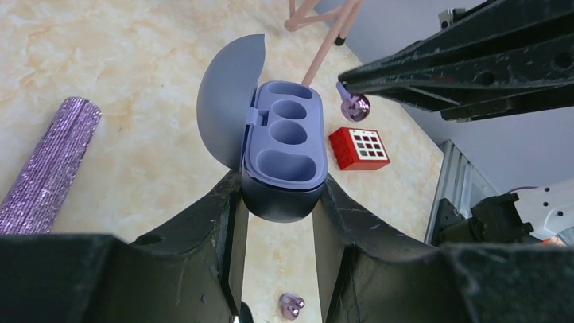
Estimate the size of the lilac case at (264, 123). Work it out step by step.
Physical size ≈ 6.1 cm
Edges: (217, 55), (317, 200)
Size in pixels = √((317 - 217)² + (200 - 55)²) = 176 px
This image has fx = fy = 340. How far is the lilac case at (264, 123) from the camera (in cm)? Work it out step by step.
Distance from the camera = focal length × physical size / size in pixels = 340 × 6.1 / 176 = 11.8 cm
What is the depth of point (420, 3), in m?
0.72
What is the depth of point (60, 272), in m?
0.03
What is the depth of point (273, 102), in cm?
12.9
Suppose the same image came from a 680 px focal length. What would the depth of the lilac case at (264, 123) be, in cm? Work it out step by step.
Distance from the camera = focal length × physical size / size in pixels = 680 × 6.1 / 176 = 23.6 cm
